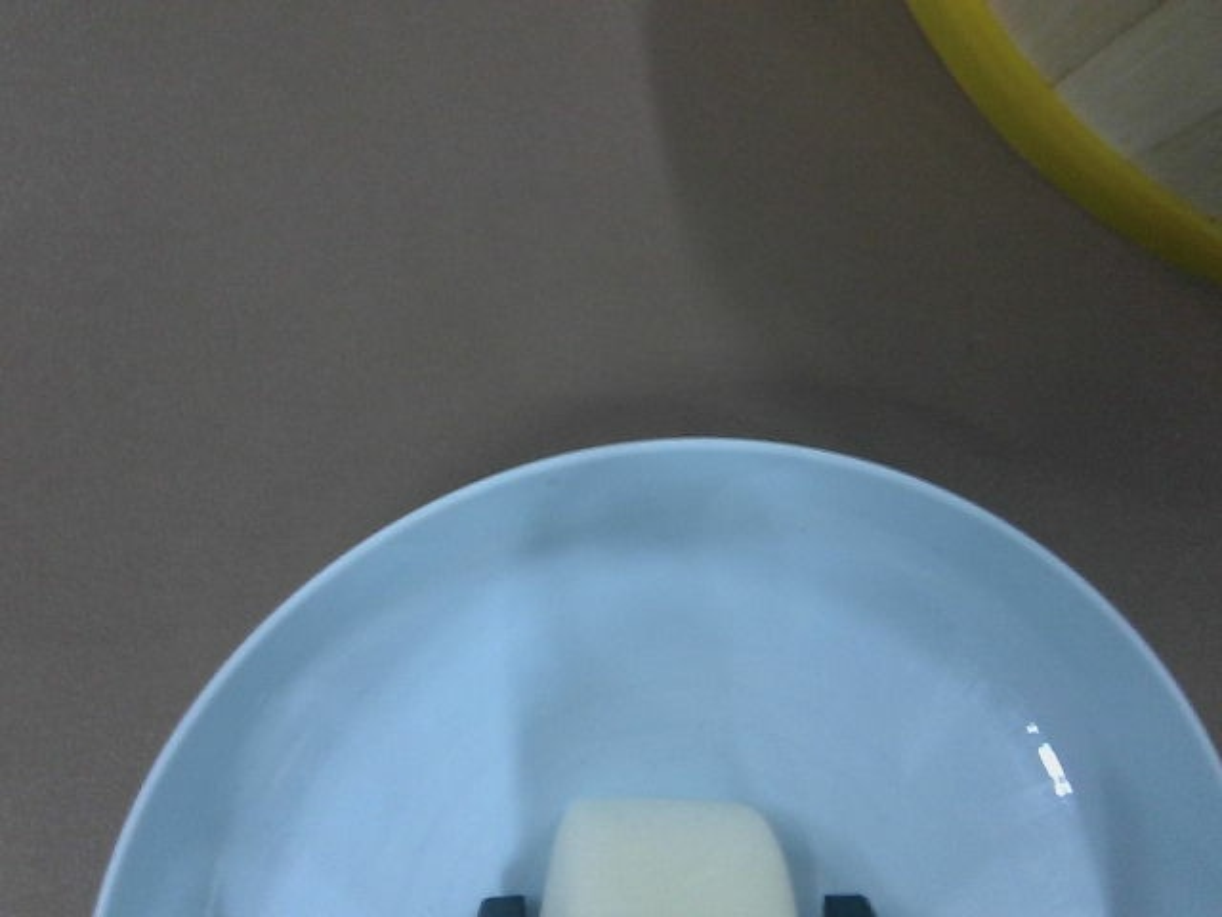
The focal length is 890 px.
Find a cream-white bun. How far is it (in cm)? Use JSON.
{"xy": [669, 862], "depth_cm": 13.2}
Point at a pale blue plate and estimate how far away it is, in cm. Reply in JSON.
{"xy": [669, 575], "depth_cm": 15.0}
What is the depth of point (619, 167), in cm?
15.6
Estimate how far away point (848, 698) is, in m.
0.152
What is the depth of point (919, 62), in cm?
16.0
